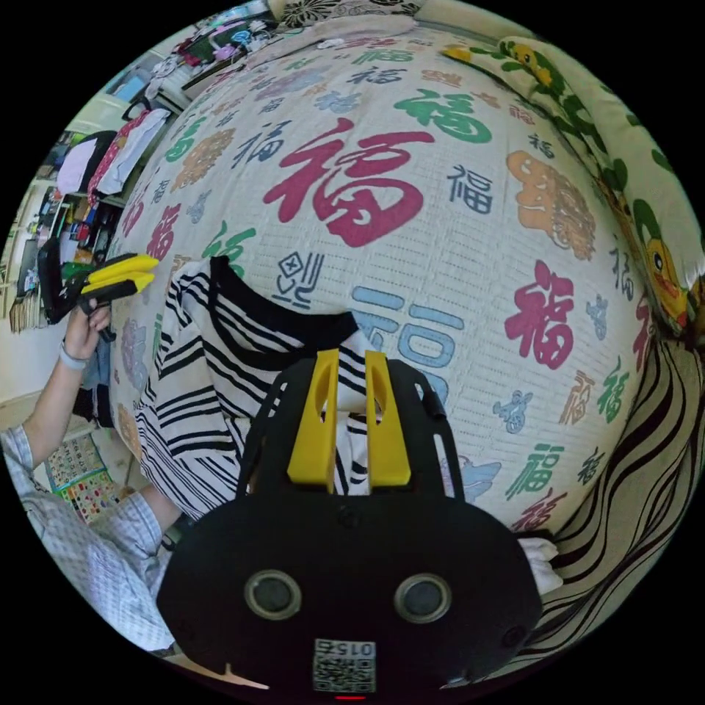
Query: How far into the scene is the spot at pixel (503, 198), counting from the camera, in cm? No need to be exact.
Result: 16cm
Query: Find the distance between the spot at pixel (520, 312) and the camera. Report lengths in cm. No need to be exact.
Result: 18cm
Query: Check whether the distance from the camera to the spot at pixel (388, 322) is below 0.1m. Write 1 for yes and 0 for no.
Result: 0
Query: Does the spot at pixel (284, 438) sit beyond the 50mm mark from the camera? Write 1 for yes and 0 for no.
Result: 1
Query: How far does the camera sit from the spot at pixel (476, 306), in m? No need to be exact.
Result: 0.19m
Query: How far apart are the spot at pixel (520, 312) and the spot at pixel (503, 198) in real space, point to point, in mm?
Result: 141mm
